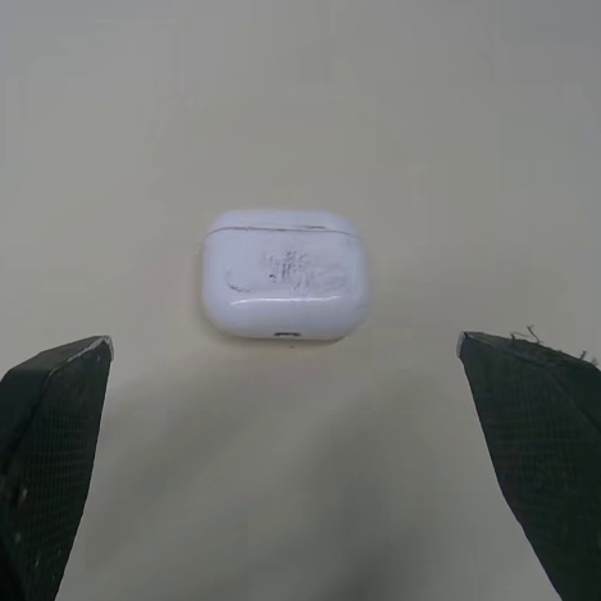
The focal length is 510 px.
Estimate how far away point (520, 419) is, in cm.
7.9
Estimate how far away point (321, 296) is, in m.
0.142
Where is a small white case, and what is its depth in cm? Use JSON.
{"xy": [283, 272], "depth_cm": 14.4}
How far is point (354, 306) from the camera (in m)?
0.143
